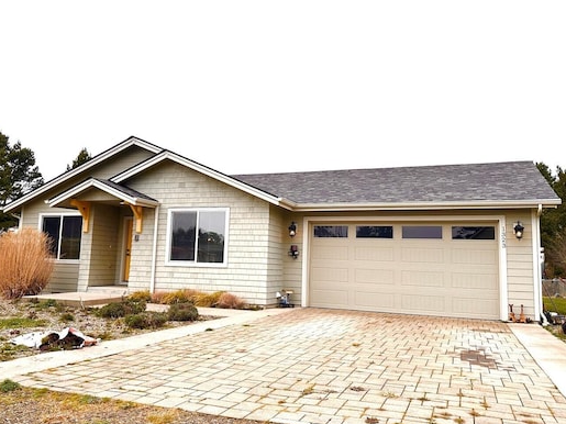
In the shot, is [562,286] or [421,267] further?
[562,286]

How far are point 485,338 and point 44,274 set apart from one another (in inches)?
422

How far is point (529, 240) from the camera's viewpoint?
10552 mm

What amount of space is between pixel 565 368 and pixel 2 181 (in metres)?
32.6

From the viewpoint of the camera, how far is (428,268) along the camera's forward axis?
11238mm

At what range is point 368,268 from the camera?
38.4 ft

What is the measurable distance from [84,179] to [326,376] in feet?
41.0

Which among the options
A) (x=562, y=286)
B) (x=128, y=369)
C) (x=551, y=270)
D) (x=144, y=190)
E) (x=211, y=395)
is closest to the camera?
(x=211, y=395)

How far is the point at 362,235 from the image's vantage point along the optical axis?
469 inches

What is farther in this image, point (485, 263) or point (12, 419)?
point (485, 263)

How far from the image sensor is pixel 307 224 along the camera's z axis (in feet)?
40.5

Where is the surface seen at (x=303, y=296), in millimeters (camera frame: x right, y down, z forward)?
(550, 2235, 12084)

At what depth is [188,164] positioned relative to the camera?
12072 millimetres

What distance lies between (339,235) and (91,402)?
9067mm

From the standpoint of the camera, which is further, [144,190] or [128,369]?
[144,190]

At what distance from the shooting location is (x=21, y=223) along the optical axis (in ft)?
47.1

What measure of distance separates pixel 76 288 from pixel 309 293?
23.4 ft

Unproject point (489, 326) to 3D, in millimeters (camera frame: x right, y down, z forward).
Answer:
(4273, 2378, 9542)

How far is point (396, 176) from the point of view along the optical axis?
1410 centimetres

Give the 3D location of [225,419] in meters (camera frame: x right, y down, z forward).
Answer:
(-0.43, 1.54, 3.38)

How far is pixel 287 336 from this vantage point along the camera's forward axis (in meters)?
7.36

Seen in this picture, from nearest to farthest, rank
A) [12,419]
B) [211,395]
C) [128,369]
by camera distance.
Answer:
[12,419] → [211,395] → [128,369]

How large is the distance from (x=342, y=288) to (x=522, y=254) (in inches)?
168
